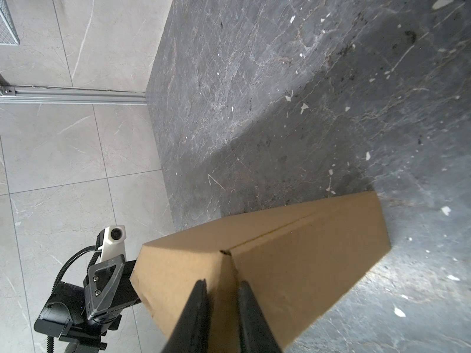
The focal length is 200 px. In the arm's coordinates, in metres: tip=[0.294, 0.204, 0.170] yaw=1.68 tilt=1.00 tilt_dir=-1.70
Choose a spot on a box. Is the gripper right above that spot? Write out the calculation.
Box: pixel (305, 260)
Spot straight below the gripper: (369, 206)
Error right in the picture: about 0.010 m (as if seen from straight overhead; perspective puts the point's pixel left of the landing spot)
Error up in the picture: about 0.000 m
Picture right, in the arm's axes = (cos(yaw), sin(yaw)) = (cos(1.68), sin(1.68)) = (-0.109, 0.994)
Picture up, in the arm's axes = (-sin(yaw), cos(yaw)) = (-0.994, -0.109)
Move = error right * picture right + error up * picture up = 0.010 * (-0.109, 0.994) + 0.000 * (-0.994, -0.109) = (-0.001, 0.010) m
New position = tip + move = (0.294, 0.204) + (-0.001, 0.010) = (0.293, 0.214) m
Distance to move = sqrt((-0.001)^2 + 0.010^2) = 0.010 m
Lined up (within 0.02 m)? 0.010 < 0.02, so yes
